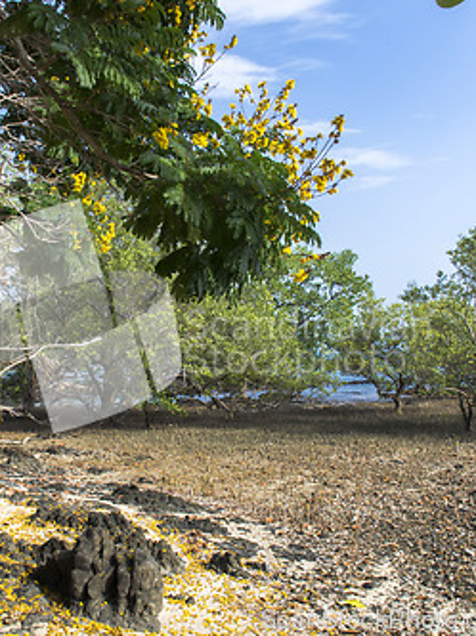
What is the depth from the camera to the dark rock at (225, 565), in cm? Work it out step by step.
Opposite edges: (205, 564), (245, 573)
Physical span across the view ~ 31.0 cm
Apparent span = sqrt((245 - 205)**2 + (573 - 564)**2) = 41 px
Focal length ~ 610 px
Distance = focal length * physical span / apparent span = 610 * 31.0 / 41 = 461.2 cm
